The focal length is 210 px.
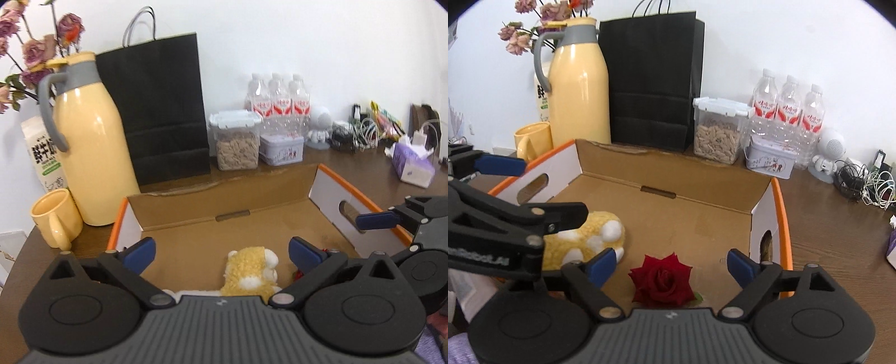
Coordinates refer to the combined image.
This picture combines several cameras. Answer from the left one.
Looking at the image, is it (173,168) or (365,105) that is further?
(365,105)

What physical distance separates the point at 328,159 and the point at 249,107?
267 mm

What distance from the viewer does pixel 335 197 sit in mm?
305

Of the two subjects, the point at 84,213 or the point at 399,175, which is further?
the point at 399,175

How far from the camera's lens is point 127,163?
0.37 m

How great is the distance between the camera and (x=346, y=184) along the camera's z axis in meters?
0.28

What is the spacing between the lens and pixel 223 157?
0.49 m

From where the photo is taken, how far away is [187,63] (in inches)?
14.87

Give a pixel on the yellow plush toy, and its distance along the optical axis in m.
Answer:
[251, 273], 0.187 m

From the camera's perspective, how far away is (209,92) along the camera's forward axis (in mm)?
530

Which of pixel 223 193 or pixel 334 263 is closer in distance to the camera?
pixel 334 263

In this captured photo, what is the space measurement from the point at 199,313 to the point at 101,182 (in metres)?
0.34

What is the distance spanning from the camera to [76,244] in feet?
0.99

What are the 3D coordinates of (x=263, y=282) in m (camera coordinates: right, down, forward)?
(0.038, 0.088, 0.178)

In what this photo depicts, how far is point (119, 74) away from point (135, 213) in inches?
12.03

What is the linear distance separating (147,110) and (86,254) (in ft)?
1.04

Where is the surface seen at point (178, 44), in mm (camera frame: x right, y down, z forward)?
(-93, -294, 355)

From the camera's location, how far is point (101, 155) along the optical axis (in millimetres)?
306
